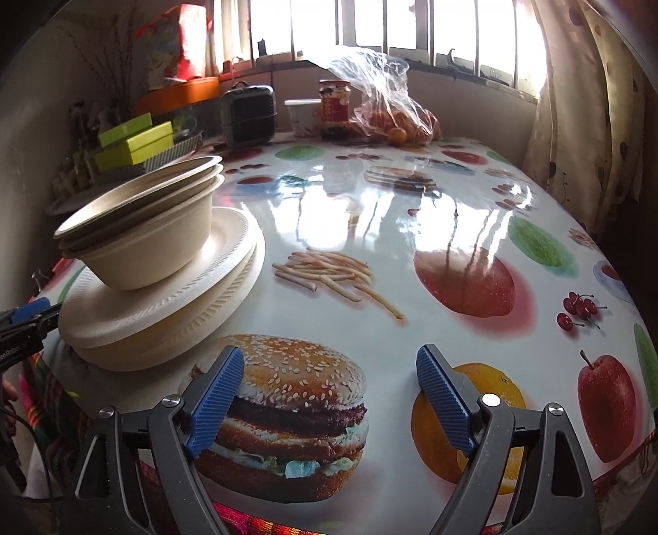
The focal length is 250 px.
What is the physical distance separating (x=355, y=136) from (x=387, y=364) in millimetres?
511

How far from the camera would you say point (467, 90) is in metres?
0.50

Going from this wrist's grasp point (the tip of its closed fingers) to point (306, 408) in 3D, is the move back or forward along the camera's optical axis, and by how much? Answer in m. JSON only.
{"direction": "back", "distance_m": 0.027}

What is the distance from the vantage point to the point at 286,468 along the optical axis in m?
0.08

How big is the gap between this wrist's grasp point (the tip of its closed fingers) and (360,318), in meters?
0.03

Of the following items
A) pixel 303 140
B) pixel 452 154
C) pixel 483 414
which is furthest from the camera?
pixel 303 140

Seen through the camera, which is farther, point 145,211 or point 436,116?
point 436,116

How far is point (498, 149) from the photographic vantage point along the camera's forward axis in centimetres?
58.0

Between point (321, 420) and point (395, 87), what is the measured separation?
0.63 m

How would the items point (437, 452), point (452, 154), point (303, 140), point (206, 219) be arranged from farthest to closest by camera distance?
point (303, 140) → point (452, 154) → point (206, 219) → point (437, 452)

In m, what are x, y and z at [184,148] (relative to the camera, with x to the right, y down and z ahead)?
(-0.383, -0.349, 0.528)

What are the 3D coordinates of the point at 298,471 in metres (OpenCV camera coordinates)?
(-0.012, 0.077, 0.080)

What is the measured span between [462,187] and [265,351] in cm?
31.2

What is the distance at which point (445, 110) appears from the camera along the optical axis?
0.56 m

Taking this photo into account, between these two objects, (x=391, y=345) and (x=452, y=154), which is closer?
(x=391, y=345)

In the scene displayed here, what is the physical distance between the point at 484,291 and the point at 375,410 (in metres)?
0.11

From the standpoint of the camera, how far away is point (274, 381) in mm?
113

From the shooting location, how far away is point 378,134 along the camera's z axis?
44.4 cm

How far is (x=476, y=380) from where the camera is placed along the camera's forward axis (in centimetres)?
10.6

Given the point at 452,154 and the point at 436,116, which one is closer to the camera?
the point at 452,154

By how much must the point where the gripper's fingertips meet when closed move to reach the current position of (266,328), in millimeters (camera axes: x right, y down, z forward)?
(-36, -9, 8)

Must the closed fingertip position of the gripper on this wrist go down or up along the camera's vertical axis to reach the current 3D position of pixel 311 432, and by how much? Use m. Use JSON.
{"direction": "down", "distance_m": 0.028}

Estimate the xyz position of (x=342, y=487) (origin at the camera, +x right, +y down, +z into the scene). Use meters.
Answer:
(0.006, 0.081, 0.075)

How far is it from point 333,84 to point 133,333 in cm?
51.5

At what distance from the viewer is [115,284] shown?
0.11 m

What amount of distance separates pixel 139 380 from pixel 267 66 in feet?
2.86

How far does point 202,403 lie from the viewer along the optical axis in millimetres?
70
